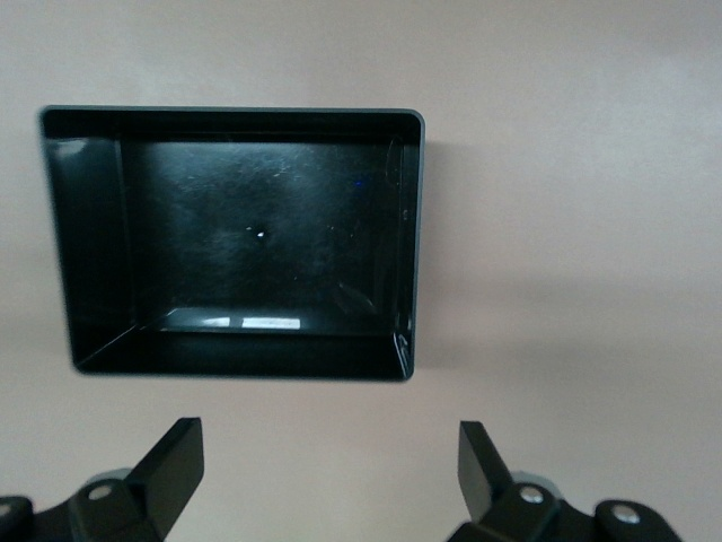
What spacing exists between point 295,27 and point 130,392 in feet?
1.480

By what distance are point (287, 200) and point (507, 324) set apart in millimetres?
282

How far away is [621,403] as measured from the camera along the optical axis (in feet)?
1.691

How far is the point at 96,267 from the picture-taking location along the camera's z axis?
437mm

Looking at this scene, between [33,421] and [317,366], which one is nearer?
[317,366]

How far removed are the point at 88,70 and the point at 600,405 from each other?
0.677 m

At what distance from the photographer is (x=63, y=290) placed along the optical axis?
1.304ft

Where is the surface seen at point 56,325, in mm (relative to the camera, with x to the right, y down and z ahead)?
(-358, 62, 504)

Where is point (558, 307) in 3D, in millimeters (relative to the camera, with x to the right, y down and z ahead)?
(220, 39, 491)

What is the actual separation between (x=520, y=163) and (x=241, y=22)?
1.043 feet

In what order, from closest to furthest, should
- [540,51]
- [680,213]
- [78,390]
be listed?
[540,51] < [680,213] < [78,390]

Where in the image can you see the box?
[95, 247]

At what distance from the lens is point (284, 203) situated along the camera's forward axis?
0.470 metres

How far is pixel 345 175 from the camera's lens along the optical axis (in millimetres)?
462

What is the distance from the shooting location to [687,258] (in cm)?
47.8

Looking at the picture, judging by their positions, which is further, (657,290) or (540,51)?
(657,290)

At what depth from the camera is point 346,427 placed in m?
0.527

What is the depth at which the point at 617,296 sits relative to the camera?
48.8 centimetres
